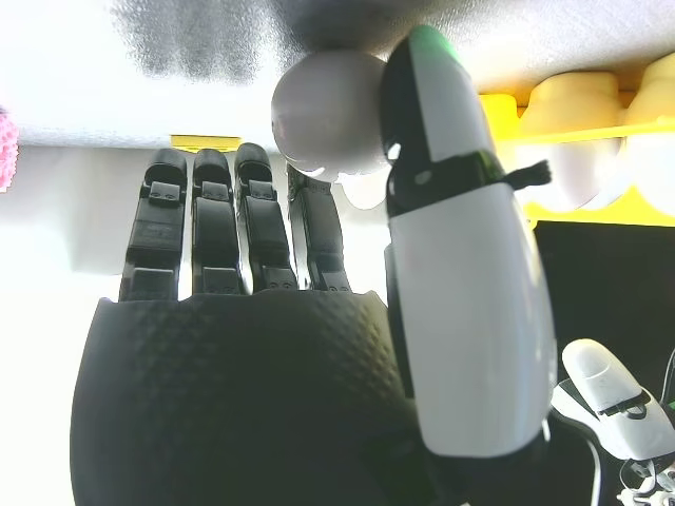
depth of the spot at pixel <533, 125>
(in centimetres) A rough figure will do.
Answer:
Depth: 13 centimetres.
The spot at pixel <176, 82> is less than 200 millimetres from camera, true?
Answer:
yep
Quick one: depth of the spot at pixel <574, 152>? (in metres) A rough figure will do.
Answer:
The spot at pixel <574, 152> sits about 0.13 metres away.
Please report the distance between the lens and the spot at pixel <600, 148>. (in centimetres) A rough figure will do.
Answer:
Around 12 centimetres.
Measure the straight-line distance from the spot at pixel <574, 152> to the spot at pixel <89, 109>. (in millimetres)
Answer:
Close to 238 millimetres.
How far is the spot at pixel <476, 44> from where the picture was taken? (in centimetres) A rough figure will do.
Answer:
That's 11 centimetres.
